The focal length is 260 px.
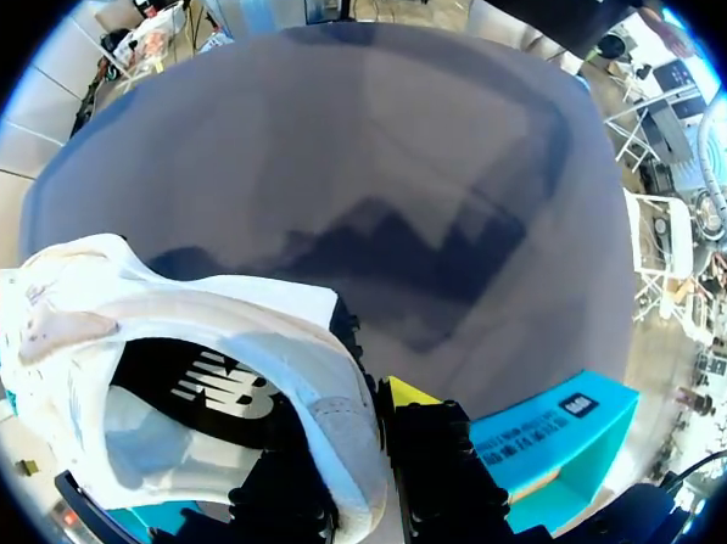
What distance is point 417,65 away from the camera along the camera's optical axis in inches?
11.06

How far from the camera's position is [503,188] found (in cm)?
29.5

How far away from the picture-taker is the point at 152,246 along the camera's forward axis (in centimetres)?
25.2

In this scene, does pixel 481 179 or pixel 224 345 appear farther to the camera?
pixel 481 179

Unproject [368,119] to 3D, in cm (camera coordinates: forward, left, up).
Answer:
(27.6, -0.5, 18.7)

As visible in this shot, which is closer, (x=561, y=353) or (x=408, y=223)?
(x=408, y=223)

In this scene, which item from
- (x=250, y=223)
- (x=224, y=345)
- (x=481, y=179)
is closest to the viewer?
(x=224, y=345)

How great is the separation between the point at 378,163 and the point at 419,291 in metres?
0.154

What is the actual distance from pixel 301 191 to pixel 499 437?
1.270 feet

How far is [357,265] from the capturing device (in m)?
0.278

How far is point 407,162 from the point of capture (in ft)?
0.924

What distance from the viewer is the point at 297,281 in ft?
0.891

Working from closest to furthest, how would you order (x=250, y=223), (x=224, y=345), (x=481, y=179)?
(x=224, y=345) → (x=250, y=223) → (x=481, y=179)

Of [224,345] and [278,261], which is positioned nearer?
[224,345]

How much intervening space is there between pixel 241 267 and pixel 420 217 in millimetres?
210

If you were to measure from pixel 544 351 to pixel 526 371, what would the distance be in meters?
0.044

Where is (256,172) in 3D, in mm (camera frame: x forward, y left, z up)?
(265, 124, 116)

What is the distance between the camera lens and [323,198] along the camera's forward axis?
0.896 ft

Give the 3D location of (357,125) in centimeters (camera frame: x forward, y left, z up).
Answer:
(27.5, 0.8, 17.6)

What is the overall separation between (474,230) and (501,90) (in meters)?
0.260

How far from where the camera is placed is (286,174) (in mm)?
269

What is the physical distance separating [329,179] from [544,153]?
0.339 metres

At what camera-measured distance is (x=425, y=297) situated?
28.5 centimetres
